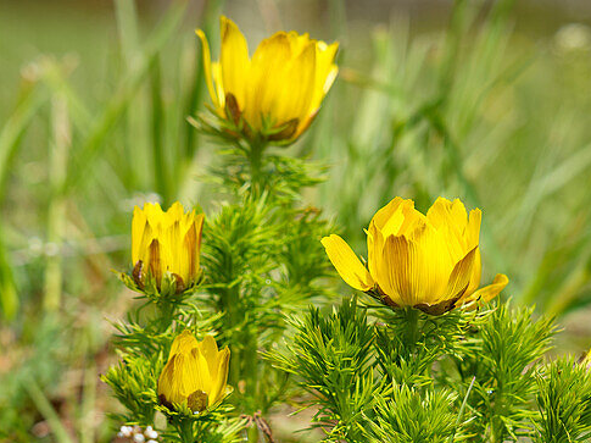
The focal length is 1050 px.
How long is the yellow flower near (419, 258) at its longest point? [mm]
49 millimeters.
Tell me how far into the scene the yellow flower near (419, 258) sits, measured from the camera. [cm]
27.1 centimeters.
